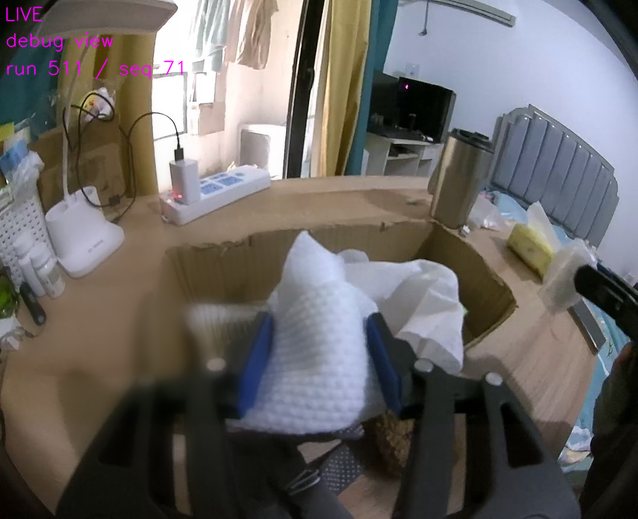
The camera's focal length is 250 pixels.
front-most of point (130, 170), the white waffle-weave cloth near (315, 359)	the white waffle-weave cloth near (315, 359)
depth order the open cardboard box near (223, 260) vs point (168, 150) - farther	point (168, 150)
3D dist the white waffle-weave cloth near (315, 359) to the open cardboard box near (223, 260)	12.0 cm
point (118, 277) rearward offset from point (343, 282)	9.9 cm
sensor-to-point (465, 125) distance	152.1 cm
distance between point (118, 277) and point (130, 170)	23.6 cm
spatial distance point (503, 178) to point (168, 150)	293.7 cm
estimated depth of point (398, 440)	10.7 cm
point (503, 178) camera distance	152.7 cm
